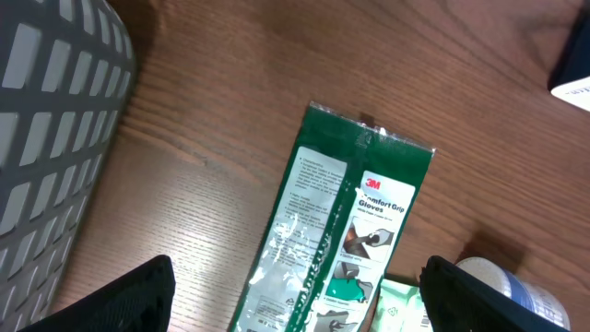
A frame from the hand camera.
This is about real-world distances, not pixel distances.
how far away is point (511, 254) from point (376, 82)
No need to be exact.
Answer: 262 millimeters
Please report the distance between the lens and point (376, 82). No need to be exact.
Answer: 300 millimeters
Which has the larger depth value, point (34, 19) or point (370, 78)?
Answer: Point (370, 78)
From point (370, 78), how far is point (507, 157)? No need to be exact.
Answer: 183 millimeters
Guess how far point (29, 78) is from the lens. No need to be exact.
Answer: 120 millimeters
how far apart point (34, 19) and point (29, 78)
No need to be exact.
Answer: 23 millimeters
